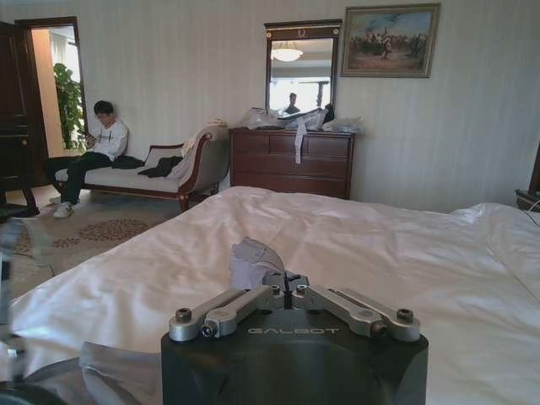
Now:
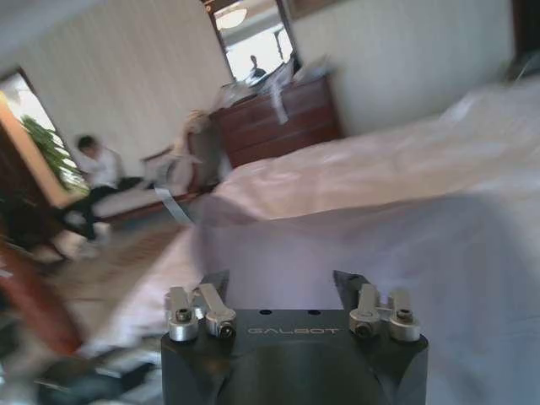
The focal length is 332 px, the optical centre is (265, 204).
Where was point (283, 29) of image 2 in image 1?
[328, 82]
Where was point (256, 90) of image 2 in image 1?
[284, 124]
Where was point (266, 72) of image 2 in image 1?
[299, 111]
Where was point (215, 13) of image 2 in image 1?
[273, 42]
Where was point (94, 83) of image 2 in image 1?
[136, 58]
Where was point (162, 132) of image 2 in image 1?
[180, 127]
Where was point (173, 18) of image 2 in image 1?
[233, 30]
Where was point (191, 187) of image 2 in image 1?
[183, 189]
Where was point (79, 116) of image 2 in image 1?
[109, 82]
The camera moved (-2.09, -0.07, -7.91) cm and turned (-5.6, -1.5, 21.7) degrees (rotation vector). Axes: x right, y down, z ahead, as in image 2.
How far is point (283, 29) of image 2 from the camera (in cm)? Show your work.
Match in image 1: (328, 82)
Lens distortion: small
With the camera's turn undone = (328, 82) rotated by (5.6, 1.5, -21.7) degrees = (282, 27)
Disparity in y = 27 - 29 = -2 px, too small to triangulate
Depth ≈ 316.8 cm
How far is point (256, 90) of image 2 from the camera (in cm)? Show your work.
Match in image 1: (284, 124)
Lens distortion: small
With the camera's turn undone = (284, 124) rotated by (5.6, 1.5, -21.7) degrees = (255, 86)
Disparity in y = 86 - 90 = -4 px, too small to triangulate
Depth ≈ 307.9 cm
